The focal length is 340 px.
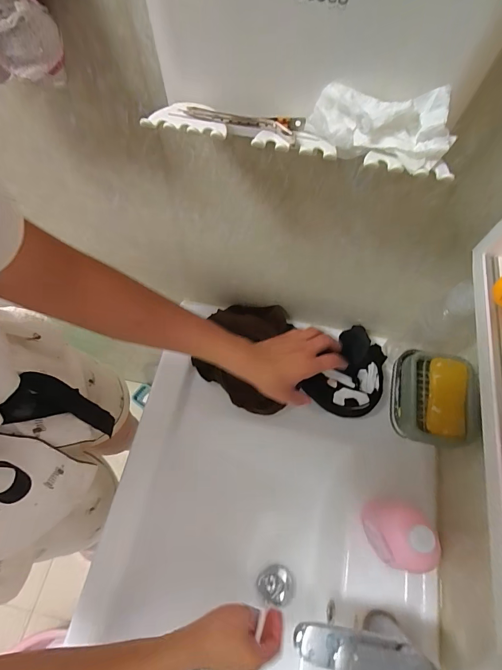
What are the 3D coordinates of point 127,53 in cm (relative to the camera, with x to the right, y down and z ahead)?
(-10.5, -23.8, 29.5)

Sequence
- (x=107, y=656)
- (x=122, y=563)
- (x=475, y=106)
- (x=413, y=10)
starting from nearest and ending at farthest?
(x=413, y=10) < (x=475, y=106) < (x=107, y=656) < (x=122, y=563)

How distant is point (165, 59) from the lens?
286 mm

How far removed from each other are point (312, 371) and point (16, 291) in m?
0.353

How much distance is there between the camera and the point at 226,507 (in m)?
0.626

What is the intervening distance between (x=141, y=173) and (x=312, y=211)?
0.205 meters

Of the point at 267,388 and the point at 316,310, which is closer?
the point at 267,388

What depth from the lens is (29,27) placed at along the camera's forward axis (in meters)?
0.235

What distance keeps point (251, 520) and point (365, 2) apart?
0.678 metres

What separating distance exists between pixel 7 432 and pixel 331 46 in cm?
45.0

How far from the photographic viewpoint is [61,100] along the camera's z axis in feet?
1.108

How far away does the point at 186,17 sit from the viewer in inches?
9.41

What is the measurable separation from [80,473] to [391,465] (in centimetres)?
48.0

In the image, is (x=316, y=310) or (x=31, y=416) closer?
(x=31, y=416)

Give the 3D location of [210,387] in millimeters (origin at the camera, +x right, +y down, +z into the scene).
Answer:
(-72, 93, 609)

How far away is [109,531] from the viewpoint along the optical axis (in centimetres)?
57.4

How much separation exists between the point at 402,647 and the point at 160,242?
565 millimetres

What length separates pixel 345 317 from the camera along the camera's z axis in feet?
1.983

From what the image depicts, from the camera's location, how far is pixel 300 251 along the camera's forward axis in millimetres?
469

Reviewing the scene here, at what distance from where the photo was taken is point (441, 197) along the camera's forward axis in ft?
1.166

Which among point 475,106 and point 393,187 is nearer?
point 475,106

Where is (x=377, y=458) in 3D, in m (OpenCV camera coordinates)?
(0.214, 0.209, 0.578)

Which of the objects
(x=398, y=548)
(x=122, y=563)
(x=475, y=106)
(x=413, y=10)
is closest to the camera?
(x=413, y=10)
